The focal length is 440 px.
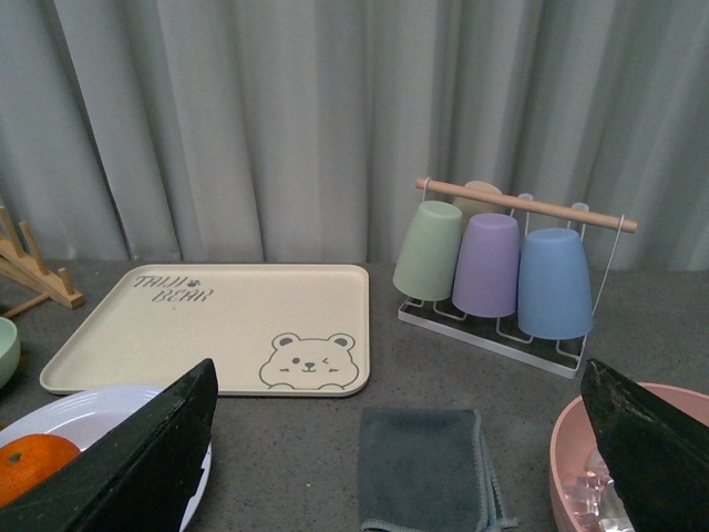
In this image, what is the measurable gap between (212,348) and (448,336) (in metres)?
0.305

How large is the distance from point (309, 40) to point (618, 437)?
592mm

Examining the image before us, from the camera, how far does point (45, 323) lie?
614mm

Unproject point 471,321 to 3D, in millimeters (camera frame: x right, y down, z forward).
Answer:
(155, 67, 588)

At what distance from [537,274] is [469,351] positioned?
13.6 cm

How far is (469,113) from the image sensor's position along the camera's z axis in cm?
65.3

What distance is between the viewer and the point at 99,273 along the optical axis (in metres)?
0.726

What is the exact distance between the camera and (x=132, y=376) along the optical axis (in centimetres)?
52.1

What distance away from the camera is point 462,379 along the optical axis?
1.674 feet

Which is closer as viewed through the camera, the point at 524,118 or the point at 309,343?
the point at 309,343

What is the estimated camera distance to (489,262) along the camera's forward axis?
497mm

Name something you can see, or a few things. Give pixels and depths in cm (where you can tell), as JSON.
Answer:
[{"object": "pink bowl", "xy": [582, 466]}, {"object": "cup rack", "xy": [496, 198], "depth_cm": 52.3}]

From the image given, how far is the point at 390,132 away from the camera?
656mm

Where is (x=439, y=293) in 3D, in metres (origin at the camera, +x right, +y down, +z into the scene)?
(0.105, 0.027, 0.551)

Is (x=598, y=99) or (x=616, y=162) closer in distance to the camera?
(x=598, y=99)

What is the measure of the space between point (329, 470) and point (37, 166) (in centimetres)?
63.2

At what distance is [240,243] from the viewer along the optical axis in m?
0.736
